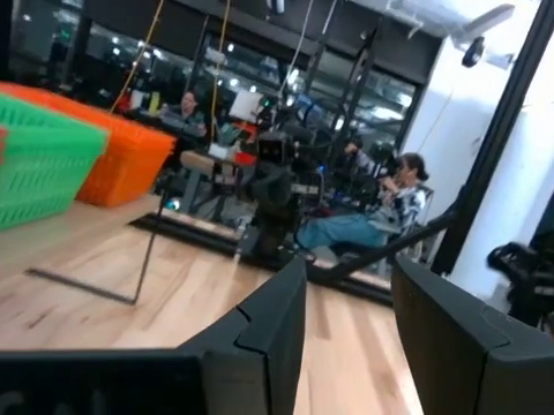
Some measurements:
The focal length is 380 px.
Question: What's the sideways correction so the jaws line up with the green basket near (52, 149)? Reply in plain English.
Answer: Relative to the jaws, the side-to-side position of the green basket is 18 centimetres left.

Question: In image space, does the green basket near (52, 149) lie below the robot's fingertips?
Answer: No.

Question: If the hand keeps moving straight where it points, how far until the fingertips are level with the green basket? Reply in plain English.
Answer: The along-axis distance from the fingertips to the green basket works out to 15 centimetres.

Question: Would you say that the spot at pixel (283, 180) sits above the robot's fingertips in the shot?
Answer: Yes.

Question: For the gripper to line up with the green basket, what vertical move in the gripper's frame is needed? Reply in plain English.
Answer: The vertical component of the green basket's offset from the gripper axis, in the wrist image, is 1 centimetre up.

